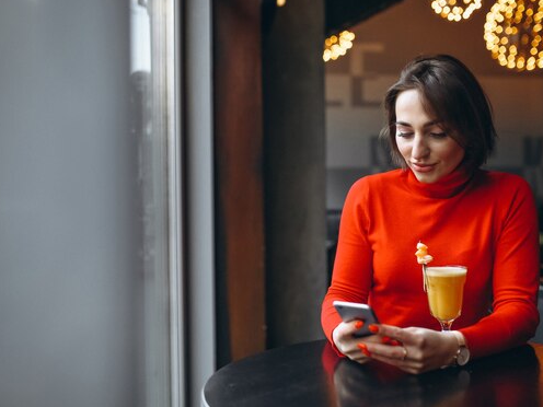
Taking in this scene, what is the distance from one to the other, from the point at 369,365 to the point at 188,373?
3.97 ft

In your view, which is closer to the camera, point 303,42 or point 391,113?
point 391,113

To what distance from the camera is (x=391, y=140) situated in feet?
5.16

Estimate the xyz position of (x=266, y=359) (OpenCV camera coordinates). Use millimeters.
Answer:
(-10, 309, 1261)

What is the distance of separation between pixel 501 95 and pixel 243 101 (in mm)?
5340

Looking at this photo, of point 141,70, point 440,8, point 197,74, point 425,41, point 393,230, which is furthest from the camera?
point 425,41

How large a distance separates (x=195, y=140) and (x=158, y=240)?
1.28 ft

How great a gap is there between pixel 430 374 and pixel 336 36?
3.63 meters

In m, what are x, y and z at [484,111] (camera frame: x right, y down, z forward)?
(0.48, -0.21, 1.43)

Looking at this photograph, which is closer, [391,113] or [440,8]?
[391,113]

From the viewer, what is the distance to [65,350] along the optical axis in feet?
4.68

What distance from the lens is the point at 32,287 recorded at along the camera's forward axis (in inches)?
50.7

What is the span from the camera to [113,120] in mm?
1672

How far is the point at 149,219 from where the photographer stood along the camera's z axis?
6.51 feet

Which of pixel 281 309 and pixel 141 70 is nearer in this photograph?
pixel 141 70

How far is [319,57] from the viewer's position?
2.62m

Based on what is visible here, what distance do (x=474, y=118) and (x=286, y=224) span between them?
4.17 feet

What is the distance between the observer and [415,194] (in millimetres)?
1495

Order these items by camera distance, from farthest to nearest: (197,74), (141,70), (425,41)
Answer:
(425,41) → (197,74) → (141,70)

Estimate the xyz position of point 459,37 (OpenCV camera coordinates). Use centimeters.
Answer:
(183, -162, 616)

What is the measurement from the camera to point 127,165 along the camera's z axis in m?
1.76

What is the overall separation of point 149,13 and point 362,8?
2246 mm

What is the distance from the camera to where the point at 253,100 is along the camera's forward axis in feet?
7.58
